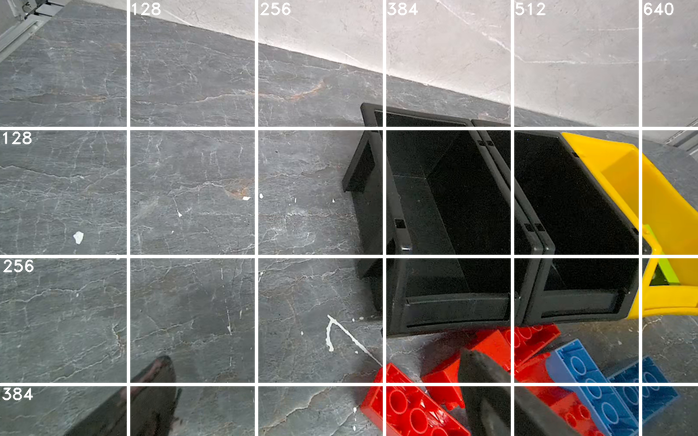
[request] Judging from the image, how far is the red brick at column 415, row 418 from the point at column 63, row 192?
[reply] 31.6 cm
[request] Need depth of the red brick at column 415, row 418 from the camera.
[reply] 20.6 cm
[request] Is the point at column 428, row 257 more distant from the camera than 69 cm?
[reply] No
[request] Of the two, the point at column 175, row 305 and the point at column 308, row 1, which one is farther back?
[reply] The point at column 308, row 1
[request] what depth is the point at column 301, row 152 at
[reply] 32.6 cm
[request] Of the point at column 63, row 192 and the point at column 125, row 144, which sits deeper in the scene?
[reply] The point at column 125, row 144
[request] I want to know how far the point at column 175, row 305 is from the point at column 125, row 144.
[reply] 16.5 cm
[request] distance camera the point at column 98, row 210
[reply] 22.2 cm
